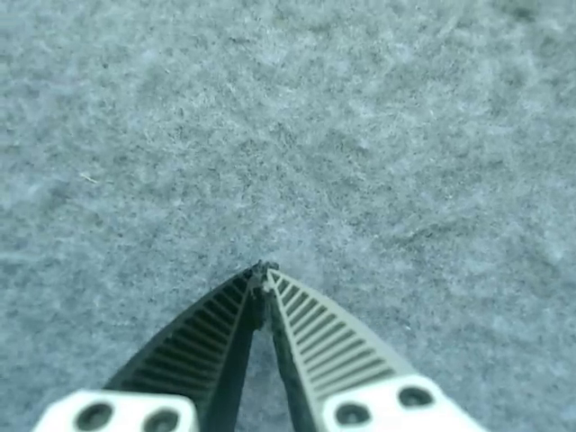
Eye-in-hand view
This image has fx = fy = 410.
Need depth of the spot at pixel (22, 199) from the camera. Tell me briefly. Answer: Depth: 5.3 inches.
The spot at pixel (569, 242) — depth? Tell me briefly. Answer: It's about 5.4 inches away.
Length of the straight line joining the spot at pixel (403, 201) and the spot at pixel (22, 199)? Tell me briefly. Answer: Approximately 5.0 inches.
Give the depth of the spot at pixel (231, 119) relative to the camera. Tell me briefly. Answer: The spot at pixel (231, 119) sits about 5.5 inches away.
For this photo, is the spot at pixel (139, 357) or the spot at pixel (44, 291) closer to the camera? Tell me briefly. Answer: The spot at pixel (139, 357) is in front.
the depth at the spot at pixel (431, 170)? Tell me briefly. Answer: Roughly 5.5 inches from the viewpoint.
Please report the distance between the lens and the spot at pixel (403, 201). Tell me briefly. Answer: Roughly 5.4 inches.
